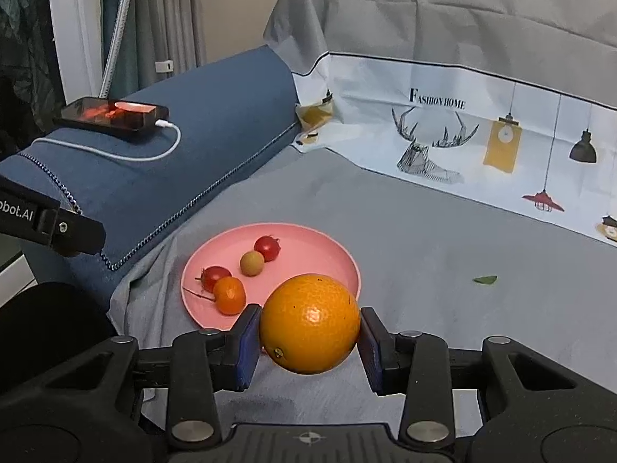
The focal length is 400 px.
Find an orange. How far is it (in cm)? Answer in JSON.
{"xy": [310, 318], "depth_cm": 12.3}
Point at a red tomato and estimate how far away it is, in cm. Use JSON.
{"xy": [266, 245], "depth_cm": 48.2}
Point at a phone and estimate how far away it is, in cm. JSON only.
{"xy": [123, 120], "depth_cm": 44.2}
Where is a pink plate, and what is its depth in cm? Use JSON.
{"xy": [307, 250], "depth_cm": 49.9}
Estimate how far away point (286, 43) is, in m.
0.798
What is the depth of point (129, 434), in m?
0.053
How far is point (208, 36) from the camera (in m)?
1.135
